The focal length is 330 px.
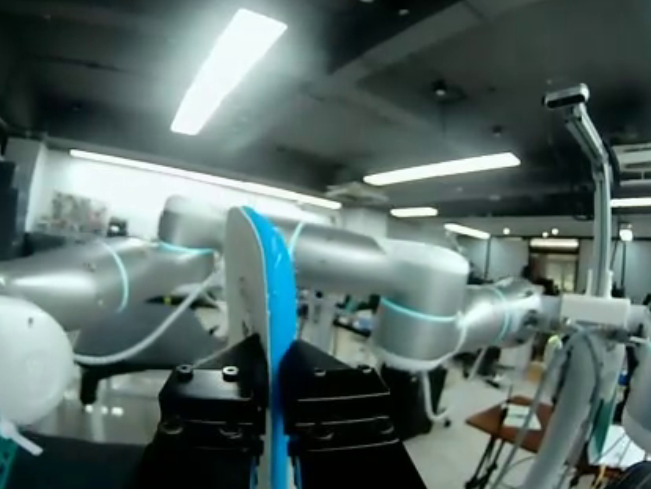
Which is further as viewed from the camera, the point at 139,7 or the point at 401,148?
the point at 401,148

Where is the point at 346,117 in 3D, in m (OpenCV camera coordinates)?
(0.269, -1.416, 3.547)

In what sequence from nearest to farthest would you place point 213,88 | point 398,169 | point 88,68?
point 213,88, point 88,68, point 398,169

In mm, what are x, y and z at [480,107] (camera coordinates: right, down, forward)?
(1682, -1374, 3022)

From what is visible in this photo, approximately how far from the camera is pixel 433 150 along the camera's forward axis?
4.098 meters

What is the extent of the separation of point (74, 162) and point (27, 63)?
1951 millimetres

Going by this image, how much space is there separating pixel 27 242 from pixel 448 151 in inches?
175.91

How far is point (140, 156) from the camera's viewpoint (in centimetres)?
404.7

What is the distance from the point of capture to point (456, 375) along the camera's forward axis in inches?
150.35

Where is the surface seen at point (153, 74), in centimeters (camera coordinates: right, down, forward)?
(-172.5, -174.9, 275.9)

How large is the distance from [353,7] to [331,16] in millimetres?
202

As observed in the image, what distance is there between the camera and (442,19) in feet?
5.344

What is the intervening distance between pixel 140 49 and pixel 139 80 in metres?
0.586

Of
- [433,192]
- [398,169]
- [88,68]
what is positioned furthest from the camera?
[433,192]

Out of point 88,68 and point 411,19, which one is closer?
point 411,19

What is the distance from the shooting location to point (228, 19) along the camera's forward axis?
4.834ft

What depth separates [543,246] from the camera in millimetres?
4979

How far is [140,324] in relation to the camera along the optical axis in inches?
64.93

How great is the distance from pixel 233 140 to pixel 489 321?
13.735 ft

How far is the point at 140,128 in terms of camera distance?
3.996m

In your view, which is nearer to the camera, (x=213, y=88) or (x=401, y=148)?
(x=213, y=88)

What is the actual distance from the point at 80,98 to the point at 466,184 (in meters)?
5.793

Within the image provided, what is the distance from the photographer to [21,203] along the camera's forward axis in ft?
3.830
